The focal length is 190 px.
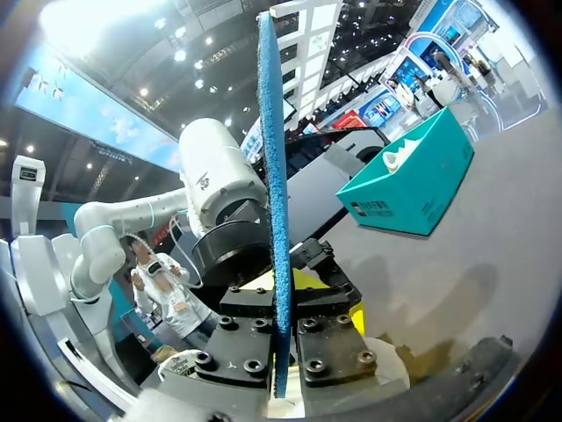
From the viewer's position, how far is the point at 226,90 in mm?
5491

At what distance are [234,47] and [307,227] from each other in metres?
5.89

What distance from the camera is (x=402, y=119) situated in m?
5.25

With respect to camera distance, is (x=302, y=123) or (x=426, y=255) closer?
(x=426, y=255)

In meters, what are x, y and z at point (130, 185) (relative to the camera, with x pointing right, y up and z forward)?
(-5.539, 0.602, 4.966)

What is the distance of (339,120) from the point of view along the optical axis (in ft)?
22.58

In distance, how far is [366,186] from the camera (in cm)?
37.6

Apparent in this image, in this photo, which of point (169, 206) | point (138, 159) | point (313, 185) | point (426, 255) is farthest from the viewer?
point (138, 159)

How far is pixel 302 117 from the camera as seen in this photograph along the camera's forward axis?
284.63 inches

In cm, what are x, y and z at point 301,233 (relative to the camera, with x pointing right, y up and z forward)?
(23.4, -43.0, 259.2)

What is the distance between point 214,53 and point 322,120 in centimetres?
501.7

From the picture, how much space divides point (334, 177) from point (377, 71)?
7639 millimetres

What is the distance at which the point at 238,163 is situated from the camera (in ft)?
0.74

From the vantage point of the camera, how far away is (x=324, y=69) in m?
6.49

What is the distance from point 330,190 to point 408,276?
2.42 meters

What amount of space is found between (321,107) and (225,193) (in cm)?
820.6

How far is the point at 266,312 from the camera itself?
0.07 meters

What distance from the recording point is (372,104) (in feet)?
20.75

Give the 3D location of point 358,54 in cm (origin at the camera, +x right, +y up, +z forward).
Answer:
(329.4, 660.0, 589.2)

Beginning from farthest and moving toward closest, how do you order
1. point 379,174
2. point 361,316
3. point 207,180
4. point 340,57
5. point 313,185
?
point 340,57 → point 313,185 → point 379,174 → point 207,180 → point 361,316

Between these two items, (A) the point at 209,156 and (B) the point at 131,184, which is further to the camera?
(B) the point at 131,184

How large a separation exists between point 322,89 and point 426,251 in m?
8.54

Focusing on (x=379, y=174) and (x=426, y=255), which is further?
(x=379, y=174)
